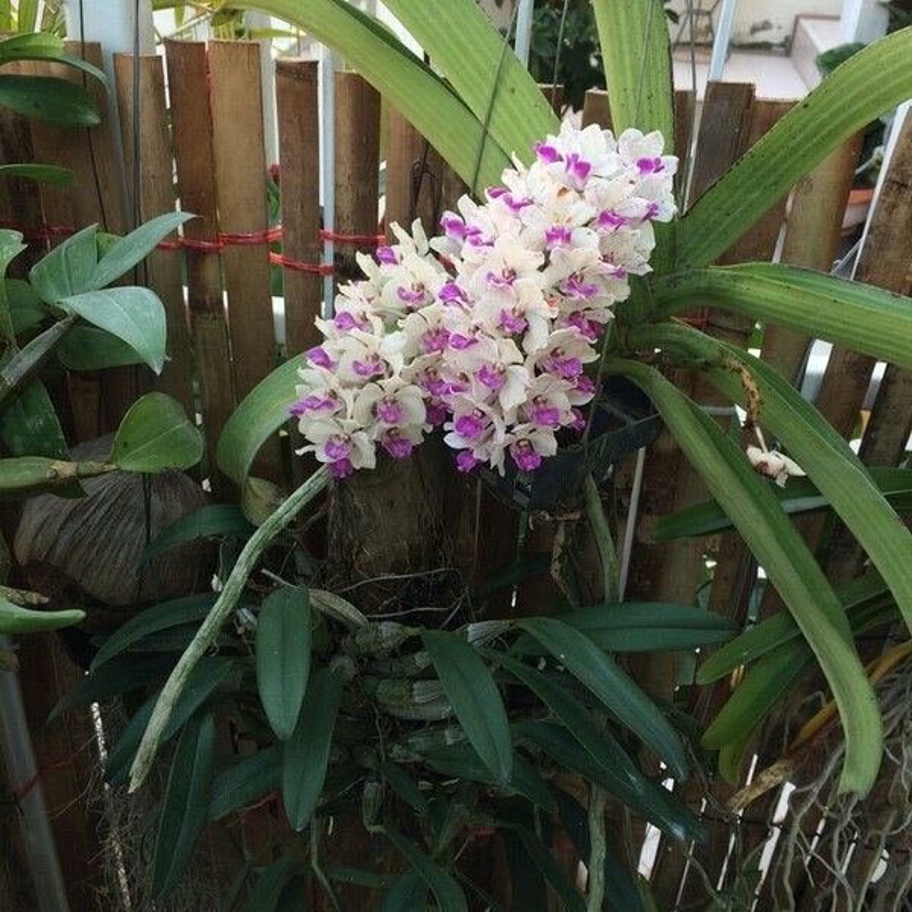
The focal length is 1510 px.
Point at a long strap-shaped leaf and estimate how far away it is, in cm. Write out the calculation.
Position in the image: (777, 564)
Endpoints: (637, 364), (877, 768)
Apparent size = √((877 - 637)² + (768 - 364)²) = 470 px
True size ≈ 29.0 cm
Depth = focal length × true size / apparent size = 1510 × 29.0 / 470 = 93.2 cm
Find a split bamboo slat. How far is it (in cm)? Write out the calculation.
Position in the image: (205, 233)
Endpoints: (184, 41), (221, 491)
Apparent size = √((221 - 184)² + (491 - 41)²) = 452 px
True size ≈ 32.7 cm
Depth = focal length × true size / apparent size = 1510 × 32.7 / 452 = 109.2 cm
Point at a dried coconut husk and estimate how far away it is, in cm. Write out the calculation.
Position in the image: (111, 541)
Endpoints: (15, 554), (207, 543)
Apparent size = √((207 - 15)² + (554 - 543)²) = 192 px
True size ≈ 13.3 cm
Depth = focal length × true size / apparent size = 1510 × 13.3 / 192 = 104.6 cm
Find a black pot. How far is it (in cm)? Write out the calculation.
Position in the image: (576, 461)
Endpoints: (509, 505), (651, 403)
Apparent size = √((651 - 509)² + (505 - 403)²) = 175 px
True size ≈ 10.6 cm
Depth = focal length × true size / apparent size = 1510 × 10.6 / 175 = 91.5 cm
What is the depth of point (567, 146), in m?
0.84
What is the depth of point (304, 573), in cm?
103.0
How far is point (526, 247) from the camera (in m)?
0.83
